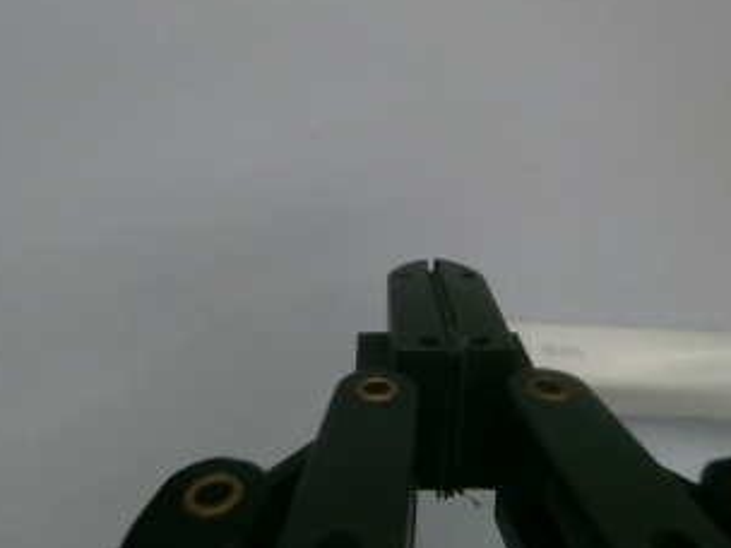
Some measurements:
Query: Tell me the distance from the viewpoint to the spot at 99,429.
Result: approximately 13.7 cm
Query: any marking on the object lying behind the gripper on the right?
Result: faint grey lettering
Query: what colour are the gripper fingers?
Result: The gripper fingers are black.
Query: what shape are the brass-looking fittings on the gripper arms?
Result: They're round rings.
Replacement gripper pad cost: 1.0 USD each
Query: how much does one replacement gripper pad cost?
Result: One replacement gripper pad costs 1.0 USD.
